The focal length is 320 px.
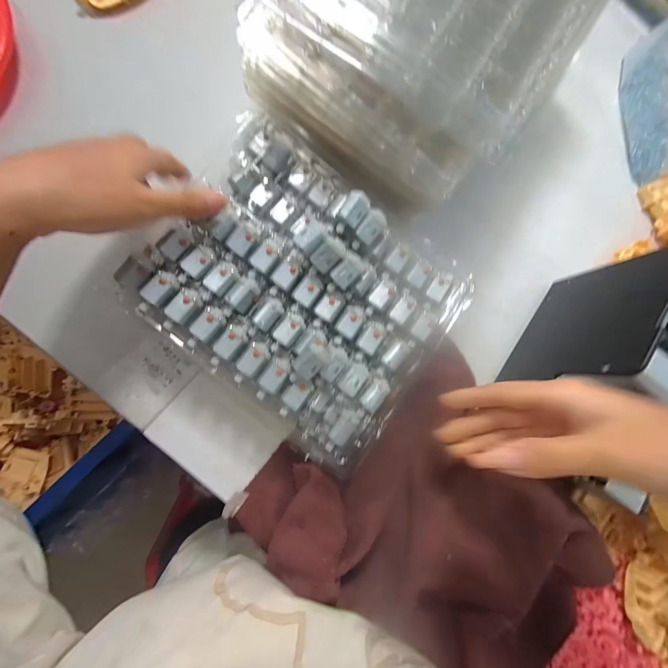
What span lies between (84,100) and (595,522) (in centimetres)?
72.5

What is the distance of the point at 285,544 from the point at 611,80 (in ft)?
2.192

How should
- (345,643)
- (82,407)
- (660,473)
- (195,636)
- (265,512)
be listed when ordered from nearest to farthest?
(660,473) < (195,636) < (345,643) < (265,512) < (82,407)

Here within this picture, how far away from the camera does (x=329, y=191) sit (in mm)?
292

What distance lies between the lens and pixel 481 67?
0.224 metres

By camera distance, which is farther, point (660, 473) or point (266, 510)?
point (266, 510)

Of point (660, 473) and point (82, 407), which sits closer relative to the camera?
point (660, 473)

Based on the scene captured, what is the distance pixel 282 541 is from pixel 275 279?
22.5 centimetres

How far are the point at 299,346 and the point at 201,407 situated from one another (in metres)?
0.122

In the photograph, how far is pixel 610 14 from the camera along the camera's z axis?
438 millimetres

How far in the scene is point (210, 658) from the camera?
0.172m

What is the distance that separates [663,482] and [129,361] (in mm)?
378

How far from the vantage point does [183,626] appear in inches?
7.45

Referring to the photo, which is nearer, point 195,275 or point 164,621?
point 164,621

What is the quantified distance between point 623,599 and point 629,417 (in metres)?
0.304

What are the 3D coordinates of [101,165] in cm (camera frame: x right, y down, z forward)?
(-14.0, -10.2, 19.5)

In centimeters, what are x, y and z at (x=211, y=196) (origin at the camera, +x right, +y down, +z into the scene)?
(-8.7, -9.8, 22.9)

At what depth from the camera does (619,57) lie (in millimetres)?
424

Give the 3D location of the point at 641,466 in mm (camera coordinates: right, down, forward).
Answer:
(146, 63, 153)

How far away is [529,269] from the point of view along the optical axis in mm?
380

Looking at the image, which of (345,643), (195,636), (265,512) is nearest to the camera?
(195,636)

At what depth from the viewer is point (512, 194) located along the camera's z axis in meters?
0.387

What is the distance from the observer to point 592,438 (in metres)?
0.166
